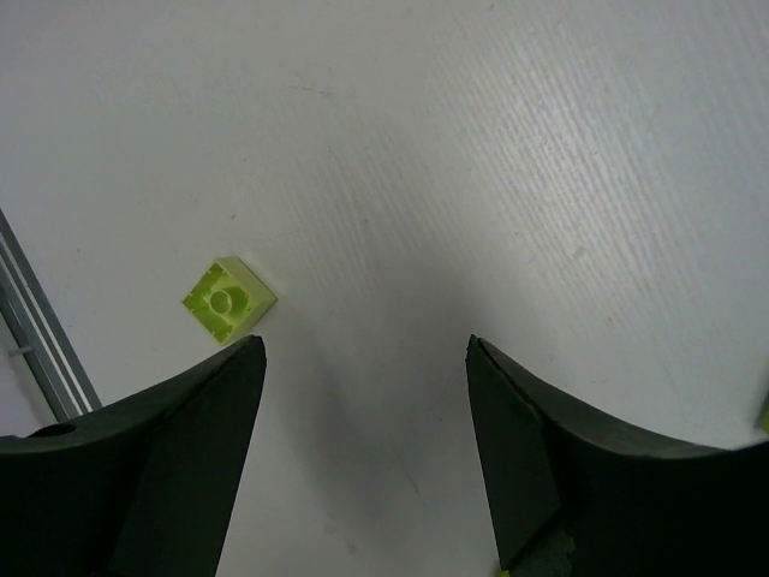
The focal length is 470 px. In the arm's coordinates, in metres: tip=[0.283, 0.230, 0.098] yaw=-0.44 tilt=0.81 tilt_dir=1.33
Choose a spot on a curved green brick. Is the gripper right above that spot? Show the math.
Curved green brick: pixel (228, 299)
Where the gripper would land: (407, 313)
Offset right in the image: about -0.086 m
Offset up in the image: about 0.006 m
Image right, in the arm's axes = (cos(yaw), sin(yaw)) = (cos(-0.44), sin(-0.44)) = (0.905, -0.426)
Image up, in the arm's axes = (-sin(yaw), cos(yaw)) = (0.426, 0.905)
Move = offset right * image right + offset up * image up = -0.086 * (0.905, -0.426) + 0.006 * (0.426, 0.905) = (-0.075, 0.042) m
Goal = tip + move = (0.283, 0.230) + (-0.075, 0.042) = (0.208, 0.272) m
Length of the move = sqrt((-0.075)^2 + 0.042^2) = 0.086 m
Lined up (within 0.02 m)? 0.086 >= 0.02, so no
